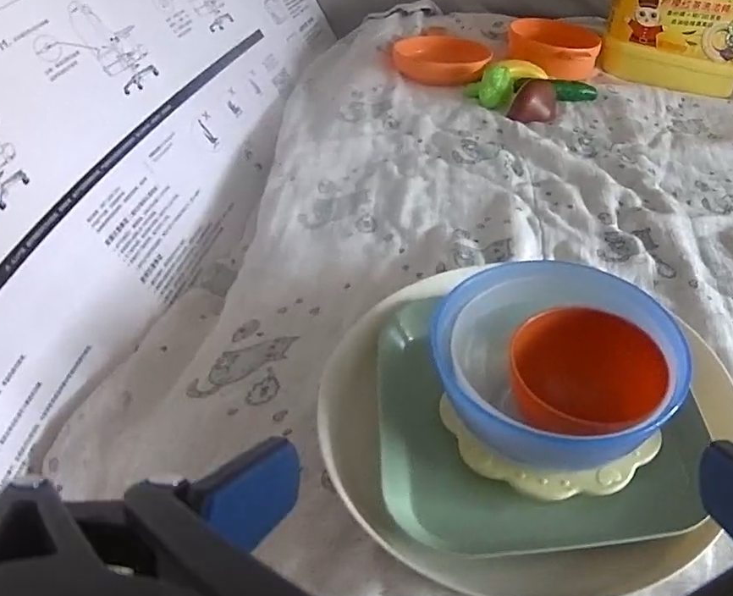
The orange dish at (440, 57) and the orange bowl at (588, 371): distance (cm)? Just the number.

41.4

Of the two, the green square plate at (542, 519) and the large instruction sheet at (25, 87), which is closest to the camera?

green square plate

whats closer to the camera the orange dish at (440, 57) or the orange bowl at (588, 371)

orange bowl

